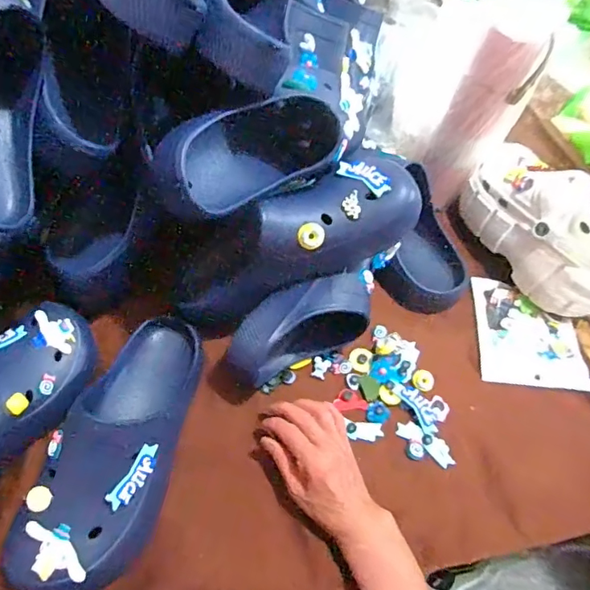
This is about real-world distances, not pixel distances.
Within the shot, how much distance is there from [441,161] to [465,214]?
7.9cm

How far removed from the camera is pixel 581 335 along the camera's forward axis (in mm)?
645

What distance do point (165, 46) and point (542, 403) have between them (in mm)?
540

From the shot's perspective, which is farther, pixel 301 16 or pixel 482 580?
pixel 482 580

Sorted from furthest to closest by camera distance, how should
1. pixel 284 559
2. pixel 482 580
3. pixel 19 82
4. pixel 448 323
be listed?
pixel 482 580, pixel 448 323, pixel 284 559, pixel 19 82

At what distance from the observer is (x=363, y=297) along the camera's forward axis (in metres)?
0.528

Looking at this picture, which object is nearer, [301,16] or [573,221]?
[301,16]

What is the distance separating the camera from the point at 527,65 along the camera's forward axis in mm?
559

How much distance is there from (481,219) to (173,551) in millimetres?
545

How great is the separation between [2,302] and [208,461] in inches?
10.72

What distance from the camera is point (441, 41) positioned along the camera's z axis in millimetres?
658

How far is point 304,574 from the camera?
1.533ft

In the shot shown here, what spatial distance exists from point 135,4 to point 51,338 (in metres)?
0.325

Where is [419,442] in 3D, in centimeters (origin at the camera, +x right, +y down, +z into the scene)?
(13.0, 15.8, 53.5)

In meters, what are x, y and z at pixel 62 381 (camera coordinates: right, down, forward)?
(-0.242, 0.090, 0.473)

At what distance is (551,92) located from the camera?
0.791 metres

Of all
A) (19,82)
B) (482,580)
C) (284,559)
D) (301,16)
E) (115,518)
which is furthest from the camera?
(482,580)

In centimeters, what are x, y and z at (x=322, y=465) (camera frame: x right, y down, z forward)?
(2.3, 15.8, 45.3)

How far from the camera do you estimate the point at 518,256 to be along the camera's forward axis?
2.091ft

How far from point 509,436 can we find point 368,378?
0.535 feet

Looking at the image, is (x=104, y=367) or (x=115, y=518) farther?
(x=104, y=367)

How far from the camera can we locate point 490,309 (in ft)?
2.081

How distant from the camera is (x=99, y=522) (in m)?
0.406
